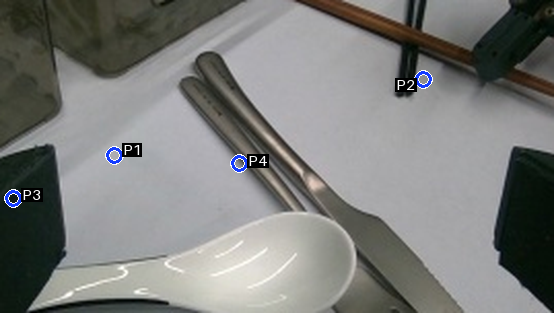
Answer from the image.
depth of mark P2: 30 centimetres
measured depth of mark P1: 21 centimetres
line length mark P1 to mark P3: 14 centimetres
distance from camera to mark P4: 22 centimetres
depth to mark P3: 7 centimetres
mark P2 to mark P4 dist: 15 centimetres
